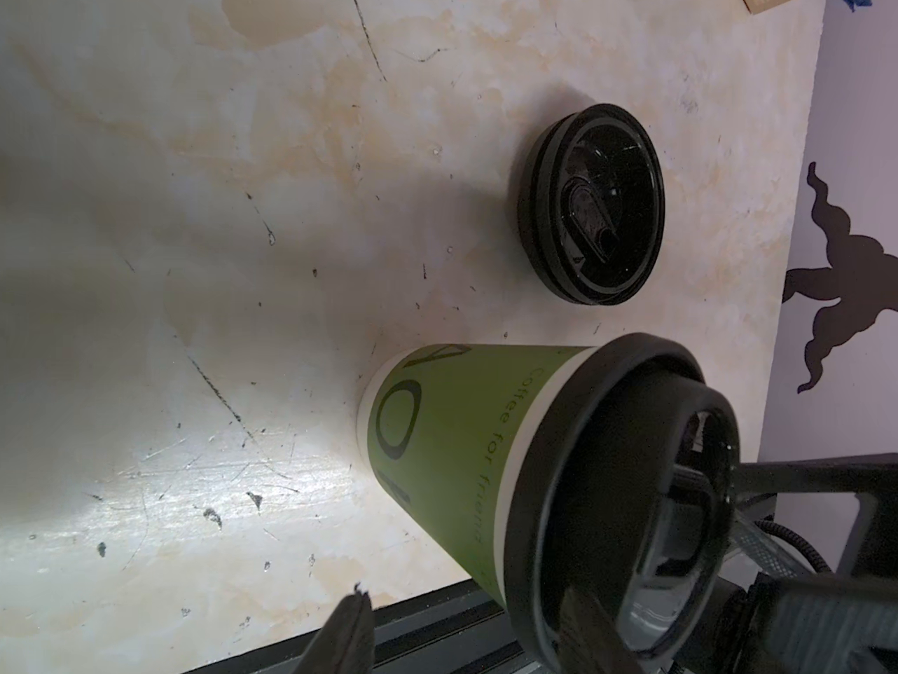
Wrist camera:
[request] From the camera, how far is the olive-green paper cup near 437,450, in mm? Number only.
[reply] 142
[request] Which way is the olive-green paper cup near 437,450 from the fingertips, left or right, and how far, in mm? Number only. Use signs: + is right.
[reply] -7
